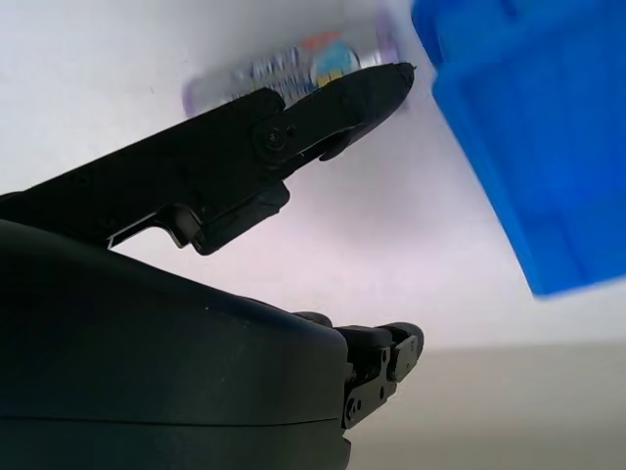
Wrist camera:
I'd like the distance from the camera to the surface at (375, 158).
29.7 centimetres
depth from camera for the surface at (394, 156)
29.7 centimetres
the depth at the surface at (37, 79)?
25.3 centimetres
